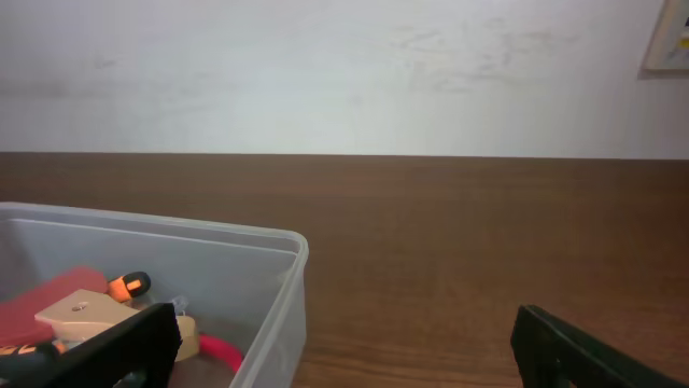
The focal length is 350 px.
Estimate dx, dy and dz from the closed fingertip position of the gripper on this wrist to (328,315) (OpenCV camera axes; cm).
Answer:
(-1.1, 7.6, 22.3)

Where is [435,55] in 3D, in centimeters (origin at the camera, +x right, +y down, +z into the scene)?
(14.7, -21.4, 54.4)

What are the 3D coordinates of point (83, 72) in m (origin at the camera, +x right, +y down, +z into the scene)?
(-0.479, -0.222, 0.642)

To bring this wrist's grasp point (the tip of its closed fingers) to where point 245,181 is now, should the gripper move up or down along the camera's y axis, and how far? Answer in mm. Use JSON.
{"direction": "up", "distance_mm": 53}

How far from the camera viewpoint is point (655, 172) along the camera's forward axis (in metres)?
0.523

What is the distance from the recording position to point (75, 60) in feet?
2.074

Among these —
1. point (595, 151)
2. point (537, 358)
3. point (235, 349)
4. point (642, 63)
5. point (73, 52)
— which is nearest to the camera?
point (537, 358)

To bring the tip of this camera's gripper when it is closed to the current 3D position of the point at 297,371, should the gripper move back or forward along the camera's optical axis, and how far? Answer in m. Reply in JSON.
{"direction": "forward", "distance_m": 0.176}

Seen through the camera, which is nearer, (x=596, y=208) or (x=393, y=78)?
(x=596, y=208)

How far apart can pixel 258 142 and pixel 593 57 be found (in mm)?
559

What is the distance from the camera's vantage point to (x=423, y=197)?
1.614 feet

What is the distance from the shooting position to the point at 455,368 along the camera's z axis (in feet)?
0.874

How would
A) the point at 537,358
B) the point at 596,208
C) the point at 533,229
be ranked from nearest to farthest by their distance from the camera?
the point at 537,358 < the point at 533,229 < the point at 596,208

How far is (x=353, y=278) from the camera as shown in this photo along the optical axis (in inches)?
14.11

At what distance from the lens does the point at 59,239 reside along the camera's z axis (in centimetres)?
32.1

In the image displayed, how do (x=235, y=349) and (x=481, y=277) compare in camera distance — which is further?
(x=481, y=277)

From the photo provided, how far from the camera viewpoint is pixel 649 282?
333 millimetres

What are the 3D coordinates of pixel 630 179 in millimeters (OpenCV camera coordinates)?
(427, -20, 510)

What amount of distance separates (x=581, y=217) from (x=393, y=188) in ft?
0.797

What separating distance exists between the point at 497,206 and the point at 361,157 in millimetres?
250

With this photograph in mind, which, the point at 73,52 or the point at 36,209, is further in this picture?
the point at 73,52

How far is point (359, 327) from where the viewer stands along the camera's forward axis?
305 millimetres

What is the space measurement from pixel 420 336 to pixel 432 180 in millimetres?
290

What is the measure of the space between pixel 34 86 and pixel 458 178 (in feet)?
2.632

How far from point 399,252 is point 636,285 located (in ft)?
0.743

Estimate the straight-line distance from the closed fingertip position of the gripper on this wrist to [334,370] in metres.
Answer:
0.204

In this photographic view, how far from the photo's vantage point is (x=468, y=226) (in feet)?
1.399
